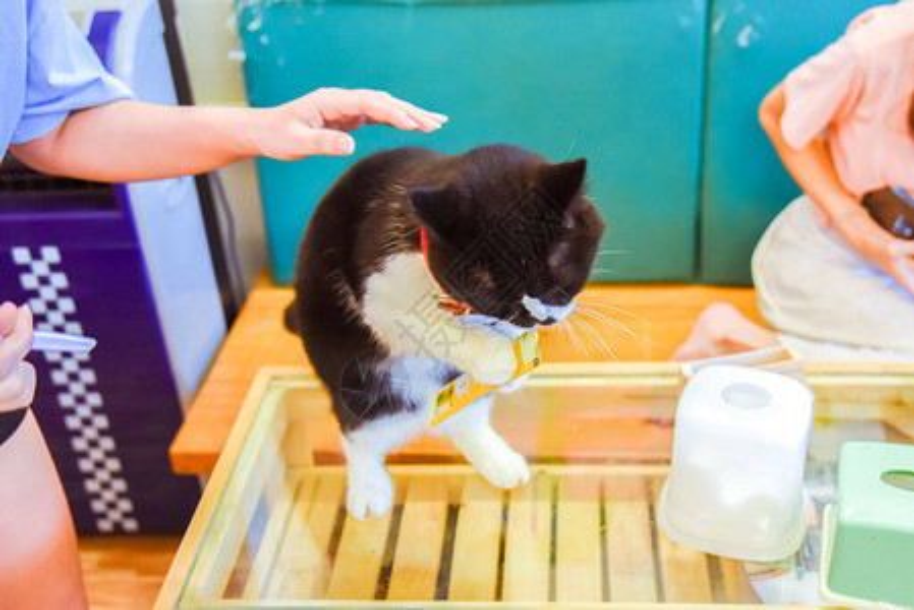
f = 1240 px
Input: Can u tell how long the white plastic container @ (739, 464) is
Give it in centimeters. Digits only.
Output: 16.1
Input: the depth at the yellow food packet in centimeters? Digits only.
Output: 102.4
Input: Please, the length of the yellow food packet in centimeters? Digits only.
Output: 10.8
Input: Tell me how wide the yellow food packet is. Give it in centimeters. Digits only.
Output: 2.7
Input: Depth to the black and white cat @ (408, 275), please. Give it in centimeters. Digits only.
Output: 100.3
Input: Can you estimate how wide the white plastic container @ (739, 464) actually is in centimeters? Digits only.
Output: 11.2
